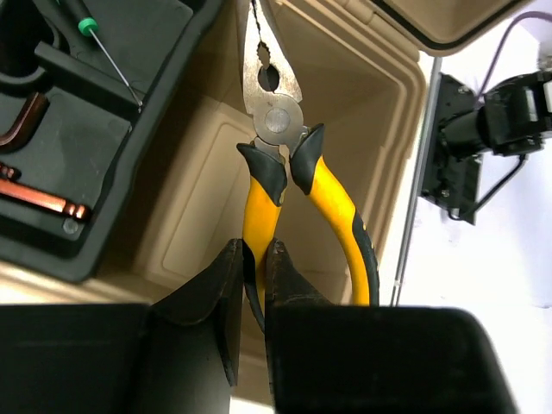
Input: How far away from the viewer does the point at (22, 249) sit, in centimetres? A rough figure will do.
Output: 14
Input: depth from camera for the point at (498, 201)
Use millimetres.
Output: 540
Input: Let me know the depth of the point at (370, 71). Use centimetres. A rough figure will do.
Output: 25
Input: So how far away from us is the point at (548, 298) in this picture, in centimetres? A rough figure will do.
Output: 57
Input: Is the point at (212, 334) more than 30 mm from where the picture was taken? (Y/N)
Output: Y
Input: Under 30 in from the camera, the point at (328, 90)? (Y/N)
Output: Y
